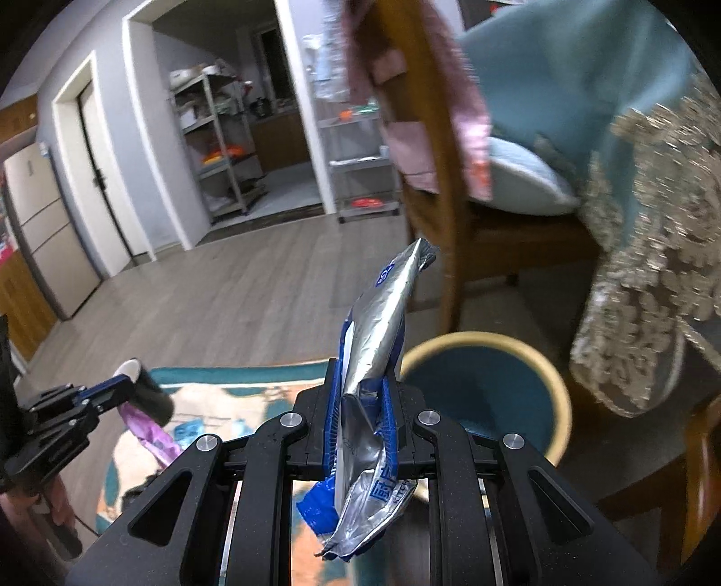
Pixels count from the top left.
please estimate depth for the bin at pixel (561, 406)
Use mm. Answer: Maybe 270 millimetres.
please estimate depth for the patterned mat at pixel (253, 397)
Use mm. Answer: Maybe 416 millimetres.
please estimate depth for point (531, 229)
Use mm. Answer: Maybe 339 millimetres.
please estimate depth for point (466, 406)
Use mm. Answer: Maybe 471 millimetres.
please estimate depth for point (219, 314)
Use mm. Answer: Maybe 1031 millimetres.
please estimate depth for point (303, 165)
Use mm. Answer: Maybe 3231 millimetres.
